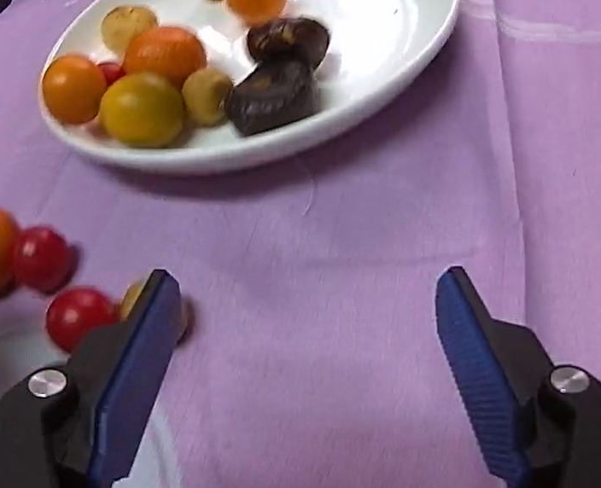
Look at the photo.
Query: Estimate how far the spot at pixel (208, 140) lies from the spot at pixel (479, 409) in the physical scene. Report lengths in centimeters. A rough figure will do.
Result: ~19 cm
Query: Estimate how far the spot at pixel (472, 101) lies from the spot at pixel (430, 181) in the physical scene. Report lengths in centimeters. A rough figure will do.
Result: ~5 cm
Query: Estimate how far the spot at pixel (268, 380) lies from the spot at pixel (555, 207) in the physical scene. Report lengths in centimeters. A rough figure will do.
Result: ~12 cm
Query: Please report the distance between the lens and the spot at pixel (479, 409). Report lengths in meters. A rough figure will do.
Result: ~0.09 m
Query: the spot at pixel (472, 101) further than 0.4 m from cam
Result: no
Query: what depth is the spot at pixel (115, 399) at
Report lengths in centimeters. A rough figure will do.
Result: ~8 cm
